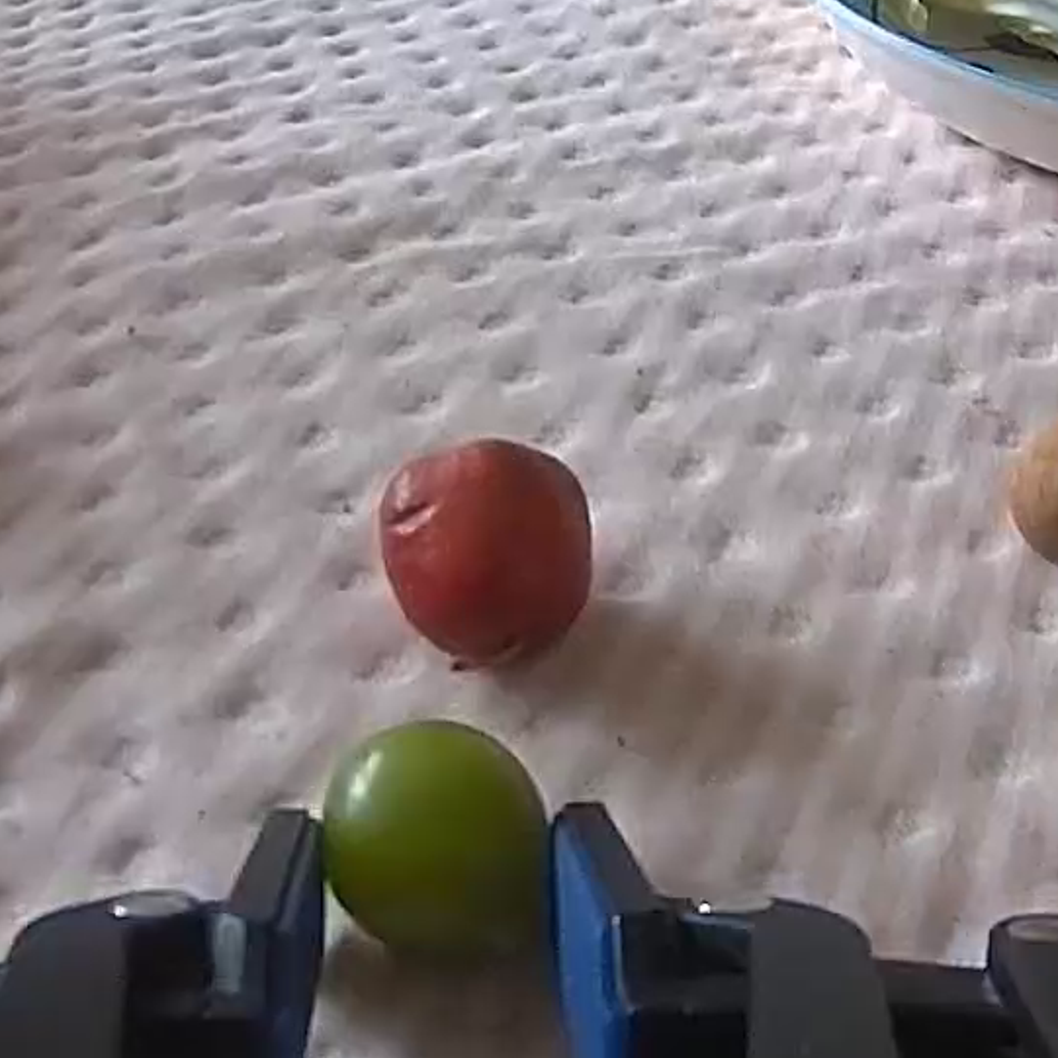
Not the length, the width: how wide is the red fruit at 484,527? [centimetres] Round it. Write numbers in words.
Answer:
Three centimetres
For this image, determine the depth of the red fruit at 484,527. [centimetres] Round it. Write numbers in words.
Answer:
Nineteen centimetres
